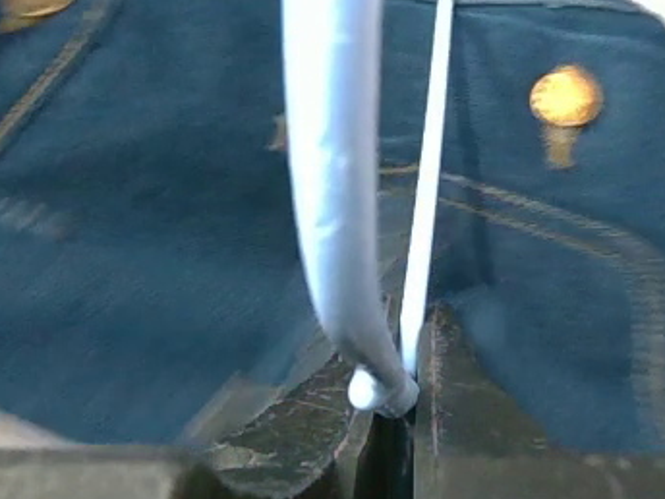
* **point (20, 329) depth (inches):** 9.3
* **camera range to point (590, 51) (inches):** 10.5
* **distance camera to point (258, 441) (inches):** 3.3
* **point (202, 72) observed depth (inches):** 10.8
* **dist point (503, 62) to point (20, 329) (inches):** 7.1
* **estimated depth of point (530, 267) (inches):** 9.6
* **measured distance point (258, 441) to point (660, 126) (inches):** 8.6
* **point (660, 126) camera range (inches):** 10.0
